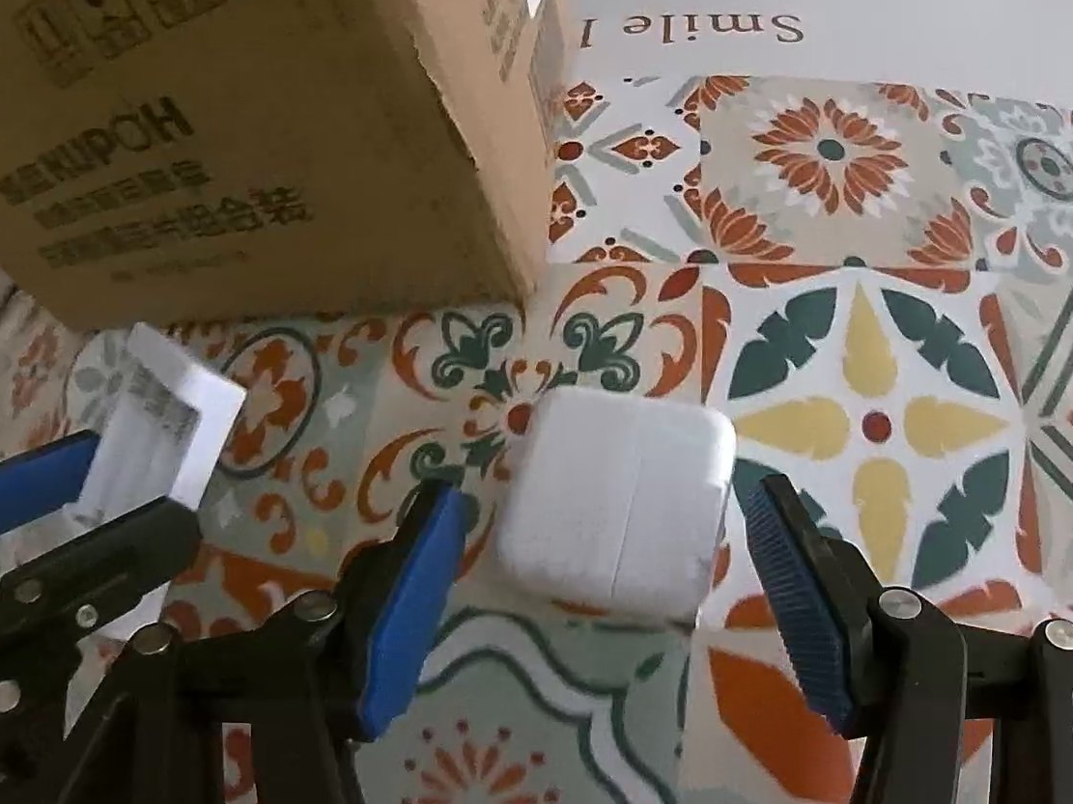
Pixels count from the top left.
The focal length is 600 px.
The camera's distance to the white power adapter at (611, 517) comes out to 10.5 cm.
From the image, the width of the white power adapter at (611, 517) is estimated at 4.0 cm.
